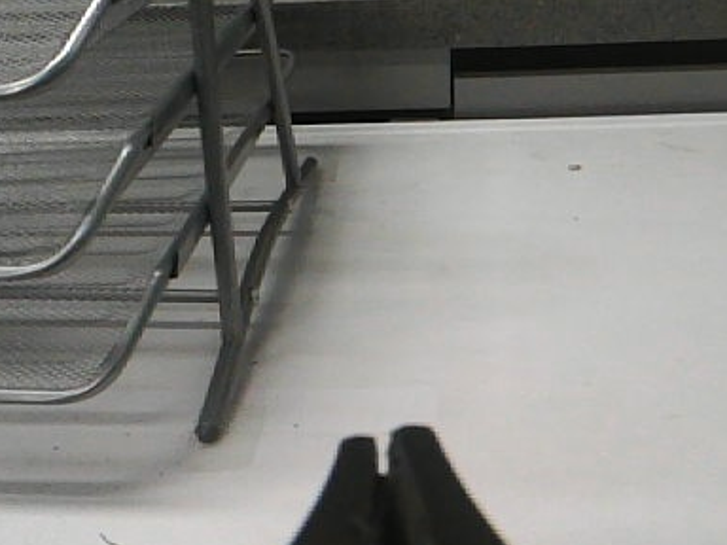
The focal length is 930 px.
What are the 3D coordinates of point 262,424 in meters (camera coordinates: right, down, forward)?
(-0.044, 0.065, 0.404)

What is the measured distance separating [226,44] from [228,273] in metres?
0.115

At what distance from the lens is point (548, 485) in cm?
36.1

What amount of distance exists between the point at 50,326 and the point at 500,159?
0.308 metres

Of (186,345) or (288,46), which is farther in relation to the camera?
(288,46)

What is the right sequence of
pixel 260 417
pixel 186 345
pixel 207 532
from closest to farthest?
pixel 207 532
pixel 260 417
pixel 186 345

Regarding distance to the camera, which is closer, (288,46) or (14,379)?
(14,379)

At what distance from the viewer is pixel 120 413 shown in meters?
0.417

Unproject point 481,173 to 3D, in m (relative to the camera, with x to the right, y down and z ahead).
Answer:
(0.078, -0.065, 0.607)

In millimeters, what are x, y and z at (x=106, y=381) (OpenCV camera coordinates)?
(-97, 41, 358)

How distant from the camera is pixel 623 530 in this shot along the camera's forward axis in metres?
0.339

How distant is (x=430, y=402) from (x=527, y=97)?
1.104 ft

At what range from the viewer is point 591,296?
0.473 meters

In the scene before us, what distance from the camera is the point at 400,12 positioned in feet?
2.115

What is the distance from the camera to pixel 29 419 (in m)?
0.417

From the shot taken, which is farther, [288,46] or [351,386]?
[288,46]

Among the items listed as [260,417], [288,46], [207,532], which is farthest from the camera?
[288,46]

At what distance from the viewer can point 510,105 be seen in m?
0.680

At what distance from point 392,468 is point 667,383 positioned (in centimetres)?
33.2

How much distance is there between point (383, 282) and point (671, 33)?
294 mm

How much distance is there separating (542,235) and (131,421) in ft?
0.824

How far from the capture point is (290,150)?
1.865 feet

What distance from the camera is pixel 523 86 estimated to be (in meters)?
0.672
